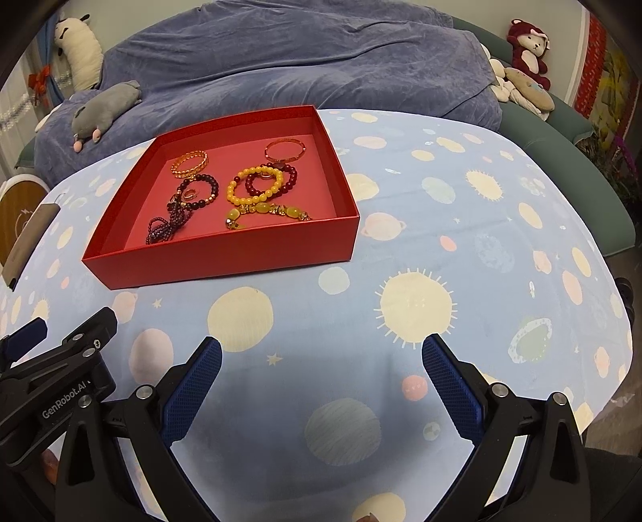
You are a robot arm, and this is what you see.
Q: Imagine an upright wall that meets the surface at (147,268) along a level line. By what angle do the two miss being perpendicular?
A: 90 deg
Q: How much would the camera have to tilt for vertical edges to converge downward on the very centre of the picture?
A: 35 deg
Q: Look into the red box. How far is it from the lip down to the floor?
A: 49 mm
